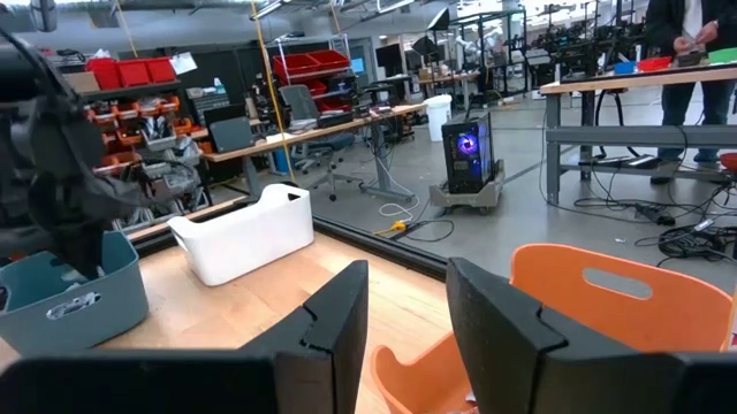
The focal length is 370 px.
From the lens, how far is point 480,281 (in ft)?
0.283

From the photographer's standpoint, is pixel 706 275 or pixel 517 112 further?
pixel 517 112

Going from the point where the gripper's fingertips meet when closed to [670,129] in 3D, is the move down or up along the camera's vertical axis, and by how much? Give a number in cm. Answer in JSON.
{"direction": "up", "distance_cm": 43.2}

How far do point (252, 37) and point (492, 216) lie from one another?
418.8cm

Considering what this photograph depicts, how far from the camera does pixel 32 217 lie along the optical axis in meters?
0.382

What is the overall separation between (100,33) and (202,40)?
3.528 feet

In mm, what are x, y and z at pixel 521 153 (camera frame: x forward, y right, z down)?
(3828, 1547, -584)

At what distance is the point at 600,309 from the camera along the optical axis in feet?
0.954

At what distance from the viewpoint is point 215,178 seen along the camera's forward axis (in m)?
3.658

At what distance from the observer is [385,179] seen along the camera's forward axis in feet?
11.228

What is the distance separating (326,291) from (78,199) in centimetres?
45.8

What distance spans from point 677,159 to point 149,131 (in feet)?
10.794

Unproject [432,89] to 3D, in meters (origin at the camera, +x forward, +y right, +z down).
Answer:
(5.326, 0.881, -1.735)

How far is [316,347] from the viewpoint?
5.7 centimetres

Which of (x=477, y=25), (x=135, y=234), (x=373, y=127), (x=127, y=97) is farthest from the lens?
(x=477, y=25)

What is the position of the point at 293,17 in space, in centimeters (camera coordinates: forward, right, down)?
(498.8, -104.7, -259.4)

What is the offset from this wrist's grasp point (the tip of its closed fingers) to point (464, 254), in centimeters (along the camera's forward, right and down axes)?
(210.9, 54.8, 24.7)

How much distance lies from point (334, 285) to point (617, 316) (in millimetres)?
286

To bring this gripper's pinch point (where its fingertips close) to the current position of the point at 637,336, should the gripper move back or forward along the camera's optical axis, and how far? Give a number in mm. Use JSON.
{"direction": "forward", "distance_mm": 162}

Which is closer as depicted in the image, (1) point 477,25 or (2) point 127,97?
(2) point 127,97

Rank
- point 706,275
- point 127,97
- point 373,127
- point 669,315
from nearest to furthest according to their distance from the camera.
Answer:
point 669,315 < point 706,275 < point 127,97 < point 373,127

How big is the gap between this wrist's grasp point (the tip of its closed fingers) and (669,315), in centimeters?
25.0

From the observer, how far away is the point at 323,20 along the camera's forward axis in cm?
506.9

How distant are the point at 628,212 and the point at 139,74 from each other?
326.8 centimetres

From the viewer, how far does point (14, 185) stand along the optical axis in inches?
15.31

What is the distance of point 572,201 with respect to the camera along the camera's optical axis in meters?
2.652
